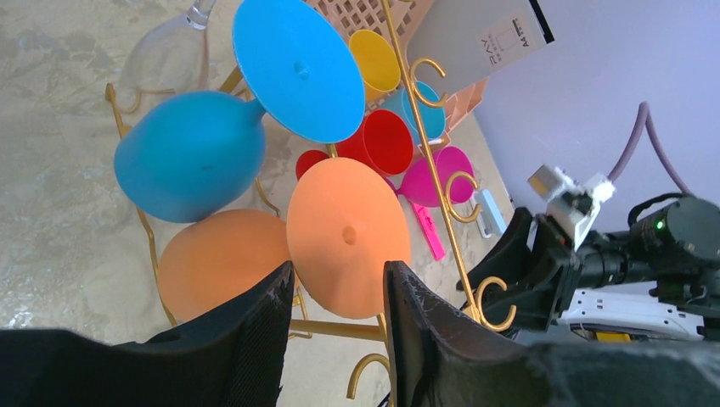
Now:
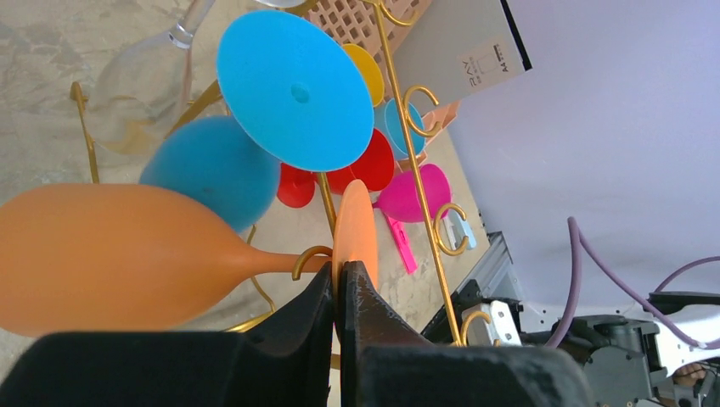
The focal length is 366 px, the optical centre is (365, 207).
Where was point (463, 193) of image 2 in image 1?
[492, 180]
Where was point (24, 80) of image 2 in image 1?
[65, 85]
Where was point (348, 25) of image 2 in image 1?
[363, 11]
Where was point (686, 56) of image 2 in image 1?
out of view
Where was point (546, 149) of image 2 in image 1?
[578, 129]
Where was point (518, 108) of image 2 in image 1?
[546, 87]
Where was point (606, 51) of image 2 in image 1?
[641, 18]
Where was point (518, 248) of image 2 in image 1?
hidden
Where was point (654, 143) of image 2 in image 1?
[699, 114]
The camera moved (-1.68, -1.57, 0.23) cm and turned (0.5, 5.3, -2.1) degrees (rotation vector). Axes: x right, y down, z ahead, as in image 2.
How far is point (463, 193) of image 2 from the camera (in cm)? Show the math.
Same point in image 1: (492, 180)
Lens distortion: small
Corrected for the turn = (492, 180) rotated by (-0.5, -5.3, 2.1) degrees = (456, 188)
Disparity in x = 456 - 463 = -7 px, too small to triangulate
Depth by eye ≈ 90.2 cm
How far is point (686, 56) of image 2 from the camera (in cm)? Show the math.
Same point in image 1: out of view, so can't triangulate
Depth by eye ≈ 60.2 cm
